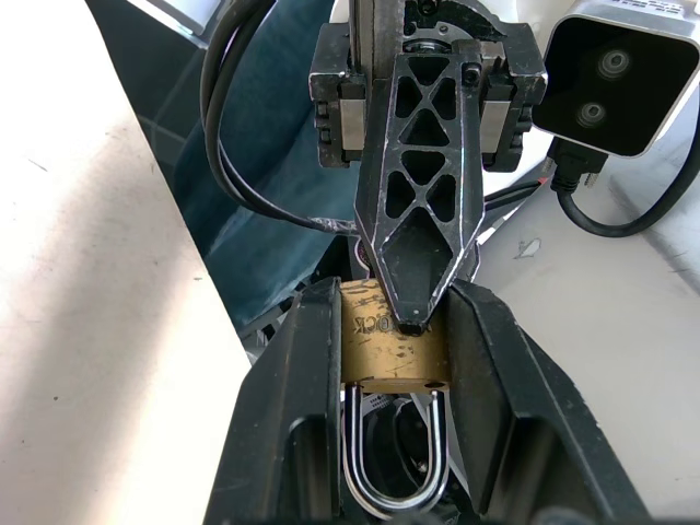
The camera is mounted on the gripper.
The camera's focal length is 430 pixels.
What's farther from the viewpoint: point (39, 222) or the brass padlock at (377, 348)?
Point (39, 222)

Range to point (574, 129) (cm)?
15.0 centimeters

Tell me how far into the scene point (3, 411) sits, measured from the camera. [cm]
14.1 centimeters

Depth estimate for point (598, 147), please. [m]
0.151 meters

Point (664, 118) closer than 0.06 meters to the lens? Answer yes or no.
No

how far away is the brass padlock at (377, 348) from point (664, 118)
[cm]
12.8 centimeters

